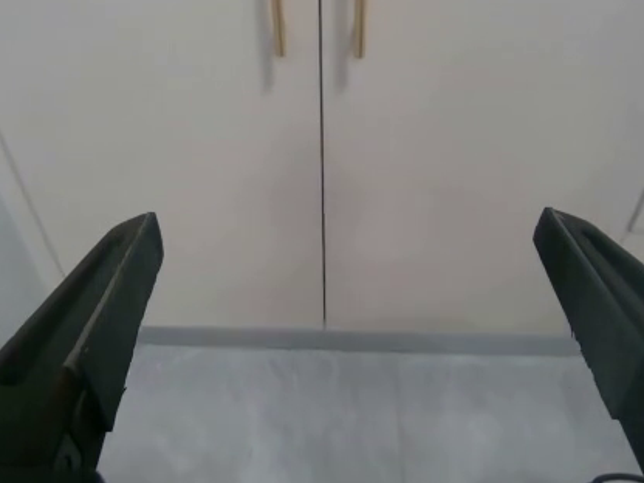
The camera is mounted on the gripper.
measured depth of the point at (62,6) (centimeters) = 50.1
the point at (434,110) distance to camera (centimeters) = 57.2
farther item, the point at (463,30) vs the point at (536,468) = point at (536,468)
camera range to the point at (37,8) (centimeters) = 50.3
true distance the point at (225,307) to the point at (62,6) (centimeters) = 46.1
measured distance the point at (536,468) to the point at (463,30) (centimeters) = 63.6
